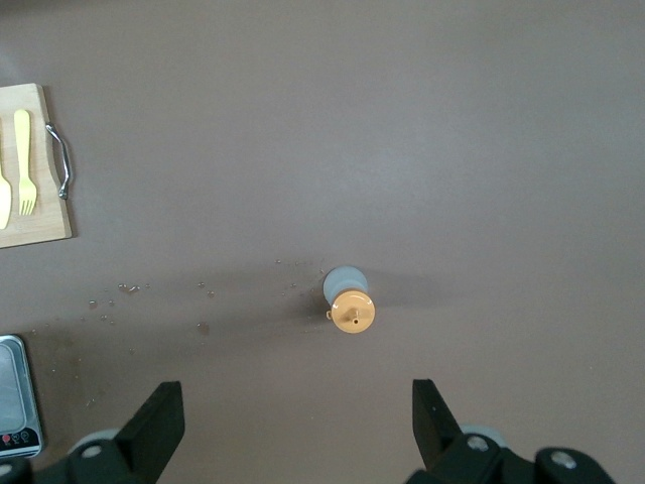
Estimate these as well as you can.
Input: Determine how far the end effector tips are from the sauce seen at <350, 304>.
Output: approx 30.7 cm
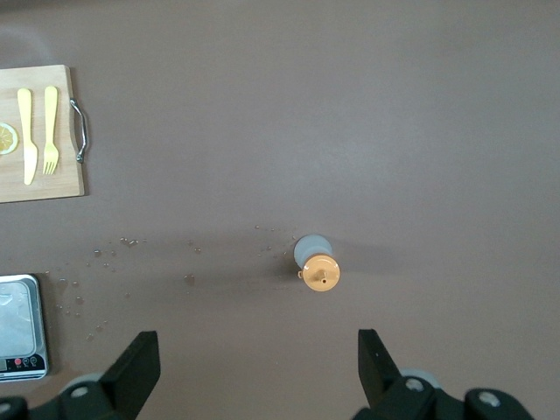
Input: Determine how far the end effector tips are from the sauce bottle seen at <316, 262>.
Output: approx 32.0 cm
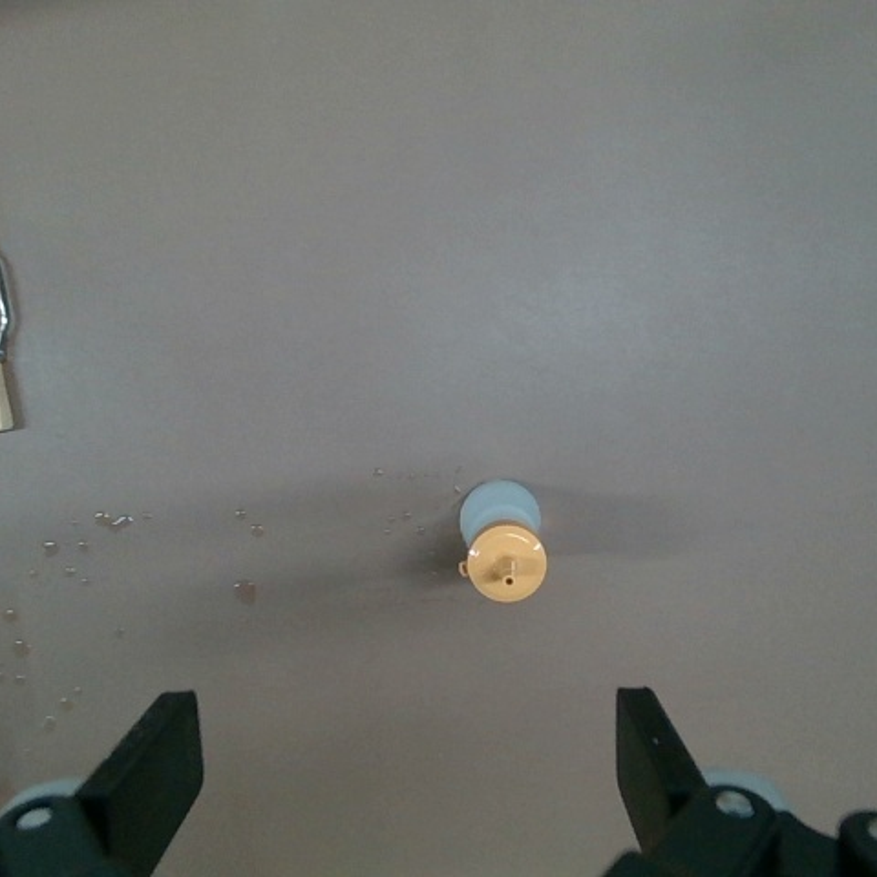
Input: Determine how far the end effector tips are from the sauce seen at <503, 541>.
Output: approx 30.5 cm
